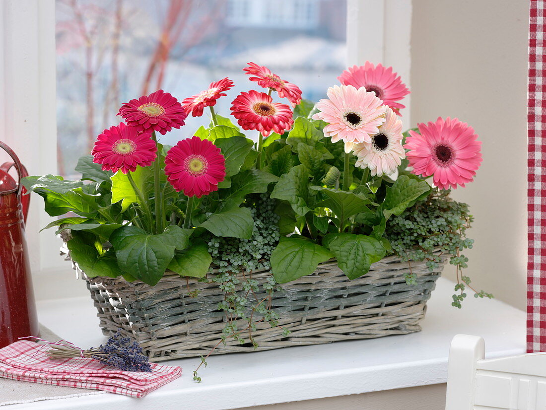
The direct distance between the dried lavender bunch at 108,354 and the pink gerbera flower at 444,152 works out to 46.6 cm.
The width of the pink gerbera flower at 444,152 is 9.4 cm.
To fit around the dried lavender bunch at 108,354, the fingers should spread 4.2 cm.
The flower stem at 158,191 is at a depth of 99.0 cm.
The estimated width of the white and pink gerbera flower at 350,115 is 8.1 cm.
